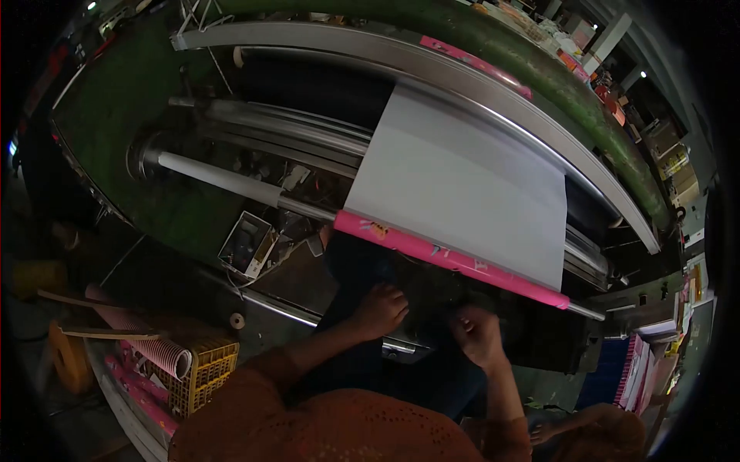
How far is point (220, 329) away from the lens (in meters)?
0.870

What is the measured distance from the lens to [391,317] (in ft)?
1.311

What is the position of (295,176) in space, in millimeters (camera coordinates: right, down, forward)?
(-306, -267, 1026)

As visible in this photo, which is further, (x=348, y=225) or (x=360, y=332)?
(x=360, y=332)

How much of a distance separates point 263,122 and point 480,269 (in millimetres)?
455

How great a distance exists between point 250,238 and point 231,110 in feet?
1.729

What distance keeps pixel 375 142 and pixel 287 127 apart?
16.4 cm

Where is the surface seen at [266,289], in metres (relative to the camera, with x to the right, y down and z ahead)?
(-0.431, 0.241, 0.977)

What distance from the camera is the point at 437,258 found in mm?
318

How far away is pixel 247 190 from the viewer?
321 mm

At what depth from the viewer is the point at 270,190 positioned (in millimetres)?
319

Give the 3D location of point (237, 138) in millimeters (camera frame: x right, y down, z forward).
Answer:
(-237, -183, 375)

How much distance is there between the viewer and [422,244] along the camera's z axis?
1.064ft

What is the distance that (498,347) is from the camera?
0.303m

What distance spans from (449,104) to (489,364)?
477 millimetres

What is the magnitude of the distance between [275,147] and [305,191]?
61.3 cm

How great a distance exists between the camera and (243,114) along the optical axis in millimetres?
386

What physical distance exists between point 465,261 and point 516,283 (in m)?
0.122

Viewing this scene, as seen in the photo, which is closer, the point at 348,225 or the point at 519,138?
the point at 348,225

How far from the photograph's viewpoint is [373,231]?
31.5 cm
